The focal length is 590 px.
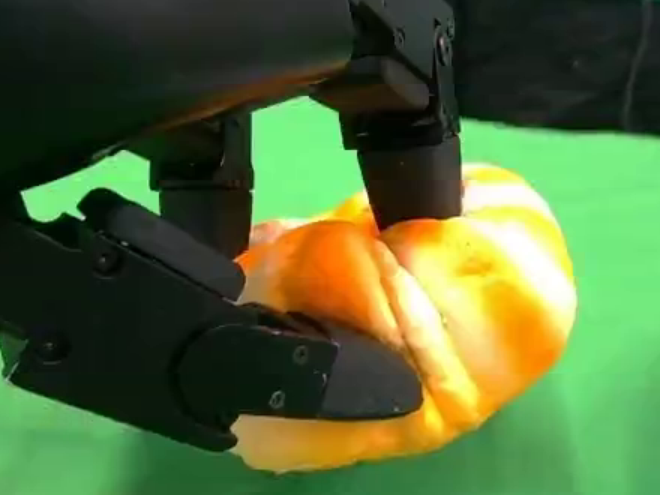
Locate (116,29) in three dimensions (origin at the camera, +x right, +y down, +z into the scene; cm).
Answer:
(-2.2, -2.3, 6.1)

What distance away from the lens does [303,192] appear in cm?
35.7

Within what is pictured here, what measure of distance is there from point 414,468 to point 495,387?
0.057m

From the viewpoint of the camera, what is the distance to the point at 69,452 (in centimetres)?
18.8

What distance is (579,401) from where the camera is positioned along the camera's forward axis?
20.3cm

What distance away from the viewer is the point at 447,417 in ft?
0.436

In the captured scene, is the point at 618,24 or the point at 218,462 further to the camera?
the point at 618,24

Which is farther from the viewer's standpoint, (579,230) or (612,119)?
(612,119)

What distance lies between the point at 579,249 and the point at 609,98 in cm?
56.8

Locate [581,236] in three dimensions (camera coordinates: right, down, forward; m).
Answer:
(0.133, -0.006, 0.306)

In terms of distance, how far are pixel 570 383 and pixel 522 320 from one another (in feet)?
0.308

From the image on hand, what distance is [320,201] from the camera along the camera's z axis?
1.138ft

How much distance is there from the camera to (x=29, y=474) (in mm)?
181

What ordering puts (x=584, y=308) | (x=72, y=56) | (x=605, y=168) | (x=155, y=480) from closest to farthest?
(x=72, y=56), (x=155, y=480), (x=584, y=308), (x=605, y=168)

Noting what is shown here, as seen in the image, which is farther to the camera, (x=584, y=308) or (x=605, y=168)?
(x=605, y=168)

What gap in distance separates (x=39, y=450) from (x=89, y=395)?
129mm

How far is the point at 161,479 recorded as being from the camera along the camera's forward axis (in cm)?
17.9

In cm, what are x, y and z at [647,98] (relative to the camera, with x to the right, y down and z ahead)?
(41.2, -19.5, 73.5)

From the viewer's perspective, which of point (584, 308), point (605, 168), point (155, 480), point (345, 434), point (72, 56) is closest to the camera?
point (72, 56)

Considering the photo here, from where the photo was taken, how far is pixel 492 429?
0.193m

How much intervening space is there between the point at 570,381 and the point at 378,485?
8.4 cm

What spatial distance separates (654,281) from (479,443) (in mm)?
140

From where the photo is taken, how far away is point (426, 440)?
13.4 centimetres
